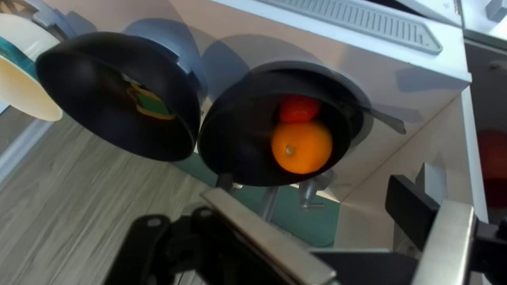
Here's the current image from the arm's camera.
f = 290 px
Does the black pan at <240, 122> stretch wider than 100 millimetres?
1. No
2. Yes
=> 2
What's the minimum gripper opening that fits around the orange?
1. 278 millimetres
2. 177 millimetres
3. 113 millimetres
4. 72 millimetres
=> 4
